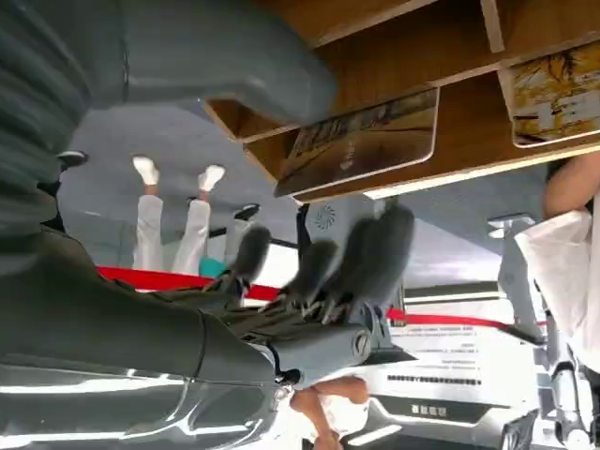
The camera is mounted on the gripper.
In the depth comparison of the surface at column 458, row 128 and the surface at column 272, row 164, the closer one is the surface at column 458, row 128.
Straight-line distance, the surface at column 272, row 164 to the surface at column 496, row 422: 7.750 m.
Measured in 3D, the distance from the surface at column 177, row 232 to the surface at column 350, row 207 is 2.402 m.
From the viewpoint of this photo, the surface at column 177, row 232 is 3.543 m away.
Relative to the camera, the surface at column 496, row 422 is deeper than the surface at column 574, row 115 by 6.296 m.
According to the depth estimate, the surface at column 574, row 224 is 0.757 m from the camera.
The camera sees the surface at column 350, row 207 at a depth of 1.475 m.
